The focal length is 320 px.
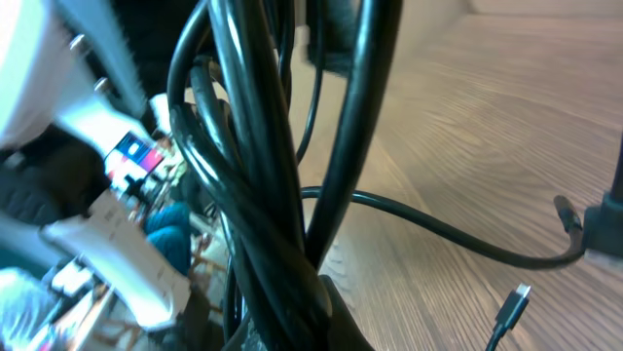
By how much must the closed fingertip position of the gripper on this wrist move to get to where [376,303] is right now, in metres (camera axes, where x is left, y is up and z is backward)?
(-0.089, -0.137, -0.323)

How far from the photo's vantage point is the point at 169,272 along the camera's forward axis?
1.415 ft

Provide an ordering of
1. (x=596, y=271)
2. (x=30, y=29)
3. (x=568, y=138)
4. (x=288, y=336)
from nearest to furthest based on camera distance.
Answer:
(x=288, y=336), (x=30, y=29), (x=596, y=271), (x=568, y=138)

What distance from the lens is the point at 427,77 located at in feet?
2.42

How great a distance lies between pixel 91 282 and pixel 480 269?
6.299 feet

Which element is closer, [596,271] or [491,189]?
[596,271]

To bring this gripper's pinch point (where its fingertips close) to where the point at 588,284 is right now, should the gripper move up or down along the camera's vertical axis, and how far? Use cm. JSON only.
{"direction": "down", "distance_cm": 6.2}

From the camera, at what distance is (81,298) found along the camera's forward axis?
5.478 ft

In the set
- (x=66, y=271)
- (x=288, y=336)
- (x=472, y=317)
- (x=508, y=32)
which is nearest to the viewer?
(x=288, y=336)

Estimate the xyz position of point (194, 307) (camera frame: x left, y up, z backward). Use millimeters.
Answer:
(165, -191, -451)

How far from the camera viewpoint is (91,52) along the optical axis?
0.14 m

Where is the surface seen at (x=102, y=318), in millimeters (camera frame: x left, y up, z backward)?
(959, -670, -1455)

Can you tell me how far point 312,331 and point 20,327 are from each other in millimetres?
2393

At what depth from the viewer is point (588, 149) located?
1.167 ft

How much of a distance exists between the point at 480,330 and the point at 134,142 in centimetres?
292.5

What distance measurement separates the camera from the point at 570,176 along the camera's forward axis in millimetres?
349

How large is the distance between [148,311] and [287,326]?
441mm

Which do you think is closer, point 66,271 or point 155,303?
point 155,303

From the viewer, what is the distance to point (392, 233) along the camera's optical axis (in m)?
0.48

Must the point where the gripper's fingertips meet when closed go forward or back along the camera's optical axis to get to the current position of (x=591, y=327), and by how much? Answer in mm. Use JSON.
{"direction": "forward", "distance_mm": 162}

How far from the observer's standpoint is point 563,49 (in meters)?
0.49

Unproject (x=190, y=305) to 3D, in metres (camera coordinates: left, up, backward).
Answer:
(0.169, -0.187, -0.447)

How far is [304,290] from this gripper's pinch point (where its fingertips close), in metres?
0.03

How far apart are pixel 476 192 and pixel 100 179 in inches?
18.38

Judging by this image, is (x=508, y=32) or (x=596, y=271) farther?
(x=508, y=32)

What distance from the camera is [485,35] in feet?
2.23

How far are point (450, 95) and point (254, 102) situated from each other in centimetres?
64.3
